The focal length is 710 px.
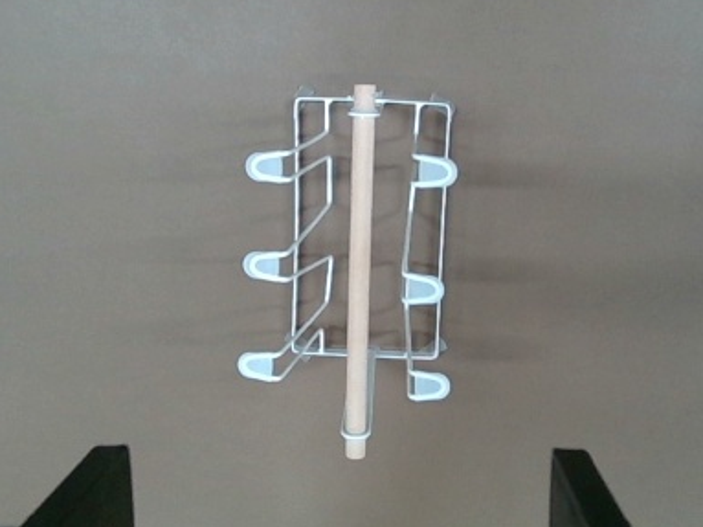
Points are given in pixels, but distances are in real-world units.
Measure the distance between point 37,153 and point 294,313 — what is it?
0.881 feet

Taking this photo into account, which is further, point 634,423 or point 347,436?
point 634,423

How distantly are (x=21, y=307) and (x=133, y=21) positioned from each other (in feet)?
0.930

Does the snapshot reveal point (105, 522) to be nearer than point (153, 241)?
Yes

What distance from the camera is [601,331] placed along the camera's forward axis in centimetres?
64.4

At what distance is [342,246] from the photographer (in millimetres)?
641

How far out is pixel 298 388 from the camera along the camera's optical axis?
2.223ft

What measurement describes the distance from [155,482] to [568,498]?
64.3cm

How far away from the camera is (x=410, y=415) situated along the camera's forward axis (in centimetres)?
67.7

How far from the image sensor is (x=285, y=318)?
2.169ft

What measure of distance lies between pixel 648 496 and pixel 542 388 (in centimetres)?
15.5

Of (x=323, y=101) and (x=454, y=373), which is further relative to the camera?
(x=454, y=373)

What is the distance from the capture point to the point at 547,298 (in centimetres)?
63.9

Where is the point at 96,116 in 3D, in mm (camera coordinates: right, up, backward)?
(-223, 129, -626)

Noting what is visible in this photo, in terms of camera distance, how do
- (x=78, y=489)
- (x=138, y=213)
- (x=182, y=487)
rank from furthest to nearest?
(x=182, y=487) → (x=138, y=213) → (x=78, y=489)

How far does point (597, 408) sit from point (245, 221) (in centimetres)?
36.9

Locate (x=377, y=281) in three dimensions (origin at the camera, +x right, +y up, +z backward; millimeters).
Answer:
(24, -16, -647)

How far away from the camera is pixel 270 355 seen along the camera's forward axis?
0.502m

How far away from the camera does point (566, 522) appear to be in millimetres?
138

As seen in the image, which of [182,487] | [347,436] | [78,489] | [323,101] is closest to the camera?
[78,489]

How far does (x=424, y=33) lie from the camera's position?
0.589 metres

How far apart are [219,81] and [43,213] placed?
0.202 meters

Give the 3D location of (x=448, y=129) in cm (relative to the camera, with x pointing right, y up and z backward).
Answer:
(8.4, 11.6, -60.5)
